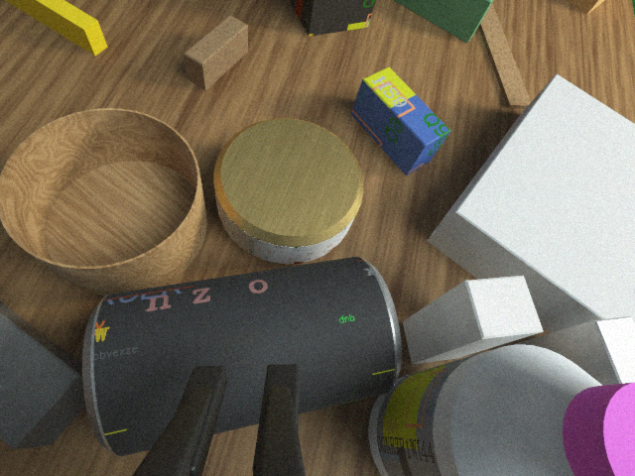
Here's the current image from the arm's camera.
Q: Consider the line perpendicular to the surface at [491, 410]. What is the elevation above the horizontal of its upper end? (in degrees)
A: 33
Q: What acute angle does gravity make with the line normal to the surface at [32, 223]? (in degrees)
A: 89
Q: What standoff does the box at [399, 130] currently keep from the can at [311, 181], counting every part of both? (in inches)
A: 1.6
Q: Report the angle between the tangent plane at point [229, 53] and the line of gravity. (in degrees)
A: 0
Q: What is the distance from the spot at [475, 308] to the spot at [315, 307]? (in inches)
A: 2.5
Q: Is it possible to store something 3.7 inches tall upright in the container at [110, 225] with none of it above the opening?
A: no
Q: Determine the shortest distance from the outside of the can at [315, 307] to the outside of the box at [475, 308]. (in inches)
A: 1.0
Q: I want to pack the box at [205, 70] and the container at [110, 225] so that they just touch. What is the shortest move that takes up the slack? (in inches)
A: 2.6
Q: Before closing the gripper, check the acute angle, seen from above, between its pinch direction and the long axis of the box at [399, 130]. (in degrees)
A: 54
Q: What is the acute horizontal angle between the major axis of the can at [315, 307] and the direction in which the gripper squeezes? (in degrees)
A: 11
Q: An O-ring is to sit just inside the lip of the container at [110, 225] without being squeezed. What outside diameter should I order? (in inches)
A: 3.4
